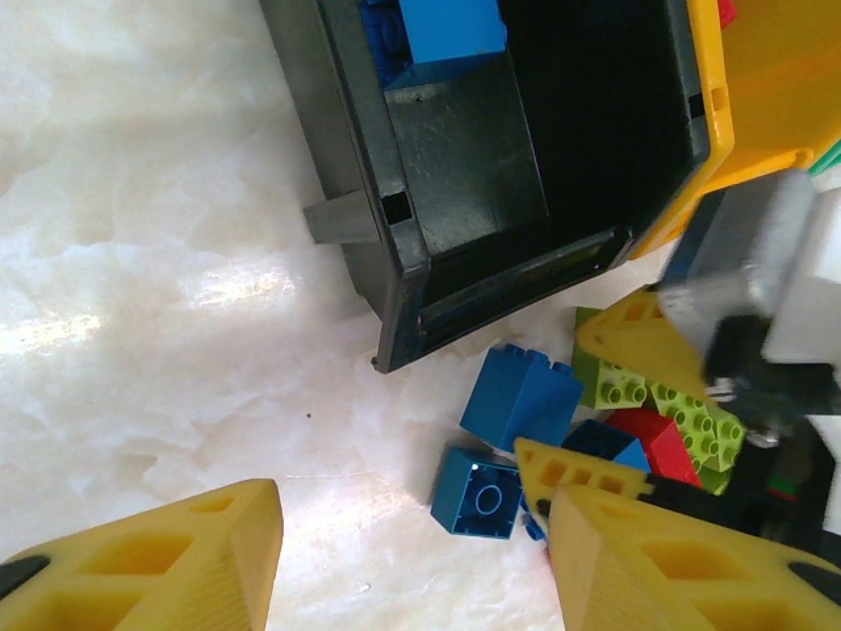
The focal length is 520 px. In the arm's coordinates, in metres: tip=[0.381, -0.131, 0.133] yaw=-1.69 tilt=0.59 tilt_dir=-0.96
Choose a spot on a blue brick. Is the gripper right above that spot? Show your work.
Blue brick: at (527, 395)
Going straight down, the gripper lands at: (278, 387)
Error right in the image ≈ 0.095 m
Error up in the image ≈ -0.006 m
Image right, in the arm's axes = (cos(yaw), sin(yaw)) = (cos(-1.69), sin(-1.69)) = (-0.119, -0.993)
Image up, in the arm's axes = (-sin(yaw), cos(yaw)) = (0.993, -0.119)
Move = error right * image right + error up * image up = 0.095 * (-0.119, -0.993) + (-0.006) * (0.993, -0.119) = (-0.017, -0.094) m
Target = tip + move = (0.381, -0.131) + (-0.017, -0.094) = (0.364, -0.225) m
Length of the move = sqrt((-0.017)^2 + (-0.094)^2) = 0.096 m
Lined up (within 0.02 m)? 0.096 >= 0.02, so no
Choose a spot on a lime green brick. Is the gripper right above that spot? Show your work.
Lime green brick: at (614, 387)
Going straight down, the gripper lands at: (278, 387)
Error right in the image ≈ 0.152 m
Error up in the image ≈ -0.008 m
Image right, in the arm's axes = (cos(yaw), sin(yaw)) = (cos(-1.69), sin(-1.69)) = (-0.119, -0.993)
Image up, in the arm's axes = (-sin(yaw), cos(yaw)) = (0.993, -0.119)
Move = error right * image right + error up * image up = 0.152 * (-0.119, -0.993) + (-0.008) * (0.993, -0.119) = (-0.026, -0.150) m
Target = tip + move = (0.381, -0.131) + (-0.026, -0.150) = (0.355, -0.281) m
Length of the move = sqrt((-0.026)^2 + (-0.150)^2) = 0.152 m
Lined up (within 0.02 m)? 0.152 >= 0.02, so no
